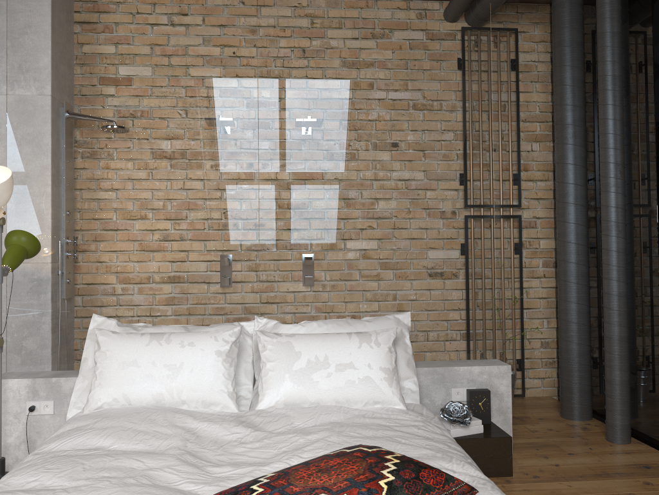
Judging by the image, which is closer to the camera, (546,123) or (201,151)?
(201,151)

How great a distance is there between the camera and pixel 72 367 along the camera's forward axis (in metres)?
3.21

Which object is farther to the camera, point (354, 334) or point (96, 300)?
point (96, 300)

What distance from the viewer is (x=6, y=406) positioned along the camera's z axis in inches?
117

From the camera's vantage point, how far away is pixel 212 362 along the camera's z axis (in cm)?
270

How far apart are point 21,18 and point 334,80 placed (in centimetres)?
181

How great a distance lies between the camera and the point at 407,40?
3.42m

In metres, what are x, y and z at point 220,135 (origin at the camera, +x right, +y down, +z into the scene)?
(-0.63, -0.65, 3.32)

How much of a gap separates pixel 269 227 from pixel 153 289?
0.75 m

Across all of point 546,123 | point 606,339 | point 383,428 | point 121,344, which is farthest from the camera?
point 546,123

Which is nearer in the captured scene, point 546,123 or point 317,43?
point 317,43

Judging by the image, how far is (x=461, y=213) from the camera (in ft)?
11.2

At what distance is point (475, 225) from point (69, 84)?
2.49 m

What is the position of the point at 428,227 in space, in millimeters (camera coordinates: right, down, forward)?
(593, -117, 3404)

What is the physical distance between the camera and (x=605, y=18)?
342 cm

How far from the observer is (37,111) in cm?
323

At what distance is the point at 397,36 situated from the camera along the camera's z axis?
342 centimetres

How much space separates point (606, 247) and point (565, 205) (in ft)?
1.87

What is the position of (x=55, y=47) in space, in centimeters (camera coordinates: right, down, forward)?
(-156, -114, 325)

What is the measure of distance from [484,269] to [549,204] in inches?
58.4

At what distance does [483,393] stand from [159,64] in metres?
2.60

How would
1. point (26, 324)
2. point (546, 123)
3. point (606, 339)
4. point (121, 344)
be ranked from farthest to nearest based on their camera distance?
point (546, 123)
point (606, 339)
point (26, 324)
point (121, 344)

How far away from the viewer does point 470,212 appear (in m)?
3.43
